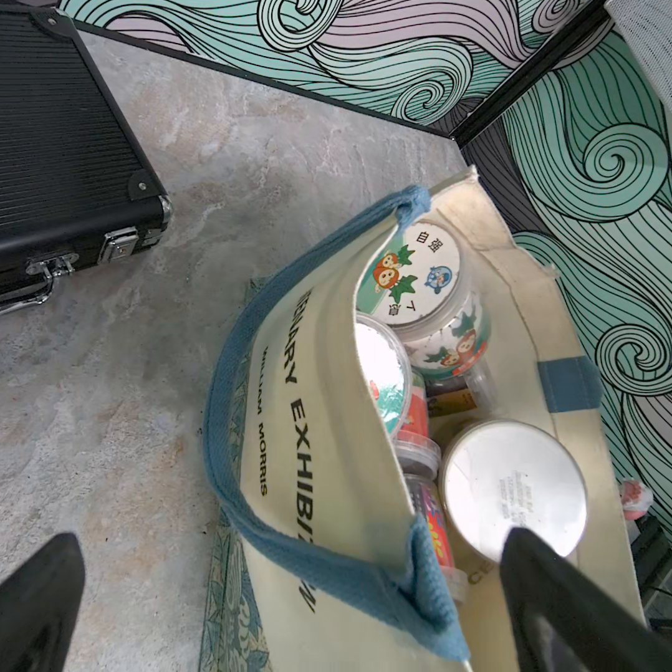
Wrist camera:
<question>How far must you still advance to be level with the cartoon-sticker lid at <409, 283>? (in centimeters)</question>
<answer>Along the gripper's pointing direction, the cartoon-sticker lid at <409, 283> lies ahead of the fingertips by 19.5 cm.</answer>
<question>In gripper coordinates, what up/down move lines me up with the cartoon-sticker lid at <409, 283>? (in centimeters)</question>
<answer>The up/down offset of the cartoon-sticker lid at <409, 283> from the tool axis, in the tool frame, is 2.7 cm down.</answer>
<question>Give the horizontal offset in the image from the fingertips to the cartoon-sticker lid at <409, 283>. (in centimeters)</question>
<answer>The side offset from the fingertips to the cartoon-sticker lid at <409, 283> works out to 7.9 cm right.</answer>
